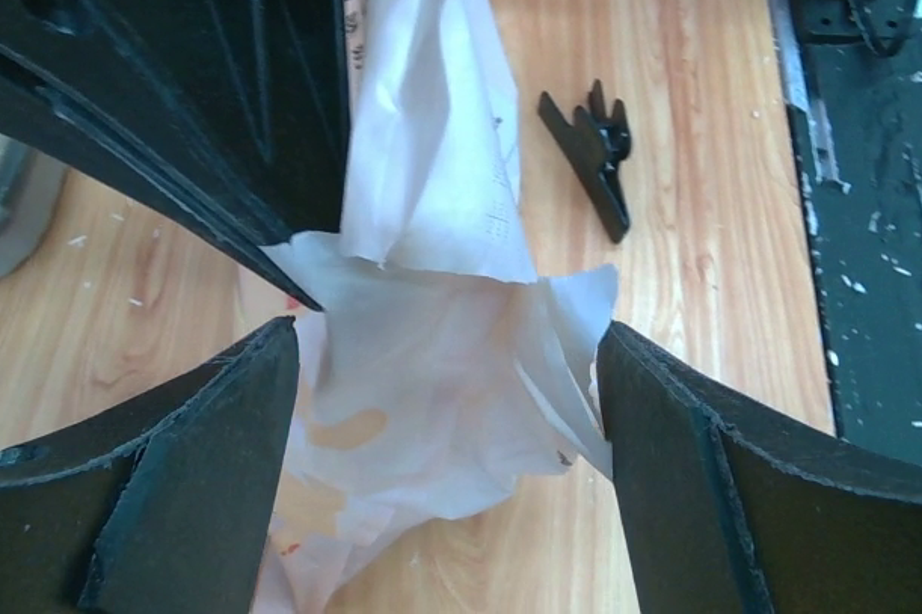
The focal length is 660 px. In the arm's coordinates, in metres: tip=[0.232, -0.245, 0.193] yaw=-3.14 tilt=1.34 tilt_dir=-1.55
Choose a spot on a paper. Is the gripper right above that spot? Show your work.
Paper: pixel (447, 346)
Spot straight below the gripper: (448, 344)
Error right in the picture ≈ -0.001 m
Error up in the picture ≈ 0.001 m
Picture right, in the arm's axes = (cos(yaw), sin(yaw)) = (cos(-3.14), sin(-3.14)) = (-1.000, -0.002)
Picture up, in the arm's axes = (-sin(yaw), cos(yaw)) = (0.002, -1.000)
Move = error right × picture right + error up × picture up = -0.001 × (-1.000, -0.002) + 0.001 × (0.002, -1.000) = (0.001, -0.001) m
Target = tip + move = (0.232, -0.245) + (0.001, -0.001) = (0.233, -0.246) m
Distance to move = √(0.001² + (-0.001)²) = 0.001 m
Lined up (within 0.02 m)? 0.001 < 0.02, so yes
